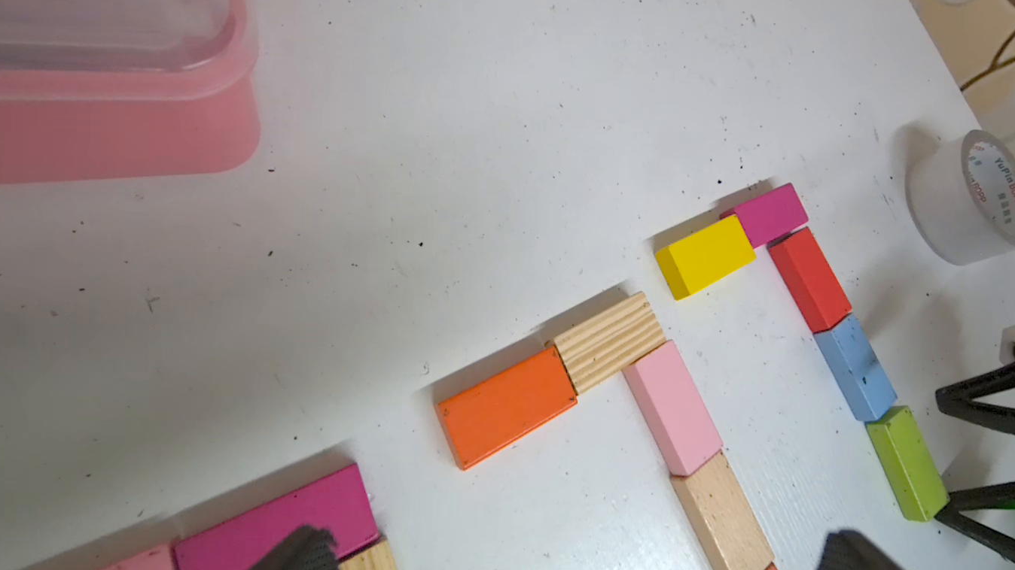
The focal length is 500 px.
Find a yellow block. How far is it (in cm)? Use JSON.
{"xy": [696, 262], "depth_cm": 29.4}
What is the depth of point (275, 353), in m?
0.210
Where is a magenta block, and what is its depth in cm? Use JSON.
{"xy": [329, 503], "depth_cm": 19.0}
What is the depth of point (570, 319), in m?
0.268
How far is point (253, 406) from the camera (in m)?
0.202
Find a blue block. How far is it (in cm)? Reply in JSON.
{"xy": [846, 347], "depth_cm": 32.9}
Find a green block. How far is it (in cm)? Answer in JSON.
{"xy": [922, 493], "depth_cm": 31.9}
